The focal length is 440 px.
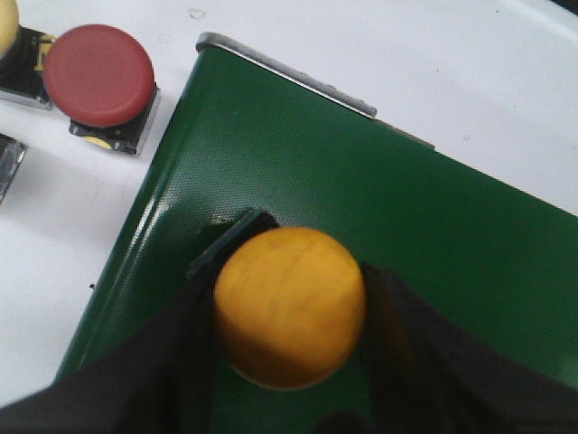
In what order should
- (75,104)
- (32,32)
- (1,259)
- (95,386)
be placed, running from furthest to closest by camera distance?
1. (1,259)
2. (32,32)
3. (75,104)
4. (95,386)

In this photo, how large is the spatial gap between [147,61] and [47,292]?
13.0 cm

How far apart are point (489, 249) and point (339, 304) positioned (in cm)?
12.2

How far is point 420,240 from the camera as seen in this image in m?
0.196

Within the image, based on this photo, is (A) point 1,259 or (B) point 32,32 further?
(A) point 1,259

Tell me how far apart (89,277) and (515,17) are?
1.015ft

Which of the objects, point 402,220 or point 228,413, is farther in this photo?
point 402,220

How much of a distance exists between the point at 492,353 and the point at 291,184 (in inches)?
4.58

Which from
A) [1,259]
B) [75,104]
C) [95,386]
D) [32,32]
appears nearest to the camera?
[95,386]

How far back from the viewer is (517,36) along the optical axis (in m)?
0.300

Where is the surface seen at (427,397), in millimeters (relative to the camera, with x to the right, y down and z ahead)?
(25, 36, 81)

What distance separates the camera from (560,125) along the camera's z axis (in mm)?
302

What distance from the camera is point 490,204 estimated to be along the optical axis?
8.06 inches

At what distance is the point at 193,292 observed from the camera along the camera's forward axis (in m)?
0.108

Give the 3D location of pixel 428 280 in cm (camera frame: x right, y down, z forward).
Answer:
(6.1, 3.7, 19.6)

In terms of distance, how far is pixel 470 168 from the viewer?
0.203 metres

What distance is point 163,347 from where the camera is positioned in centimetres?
8.0

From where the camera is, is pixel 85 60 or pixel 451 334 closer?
pixel 451 334

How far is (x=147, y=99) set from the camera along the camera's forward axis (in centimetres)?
17.0

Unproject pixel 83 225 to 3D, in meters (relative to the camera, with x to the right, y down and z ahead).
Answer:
(-0.105, 0.015, 0.227)

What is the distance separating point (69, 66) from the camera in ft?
0.528

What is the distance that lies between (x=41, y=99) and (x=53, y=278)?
87 mm

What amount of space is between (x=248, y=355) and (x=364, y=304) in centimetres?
3.3
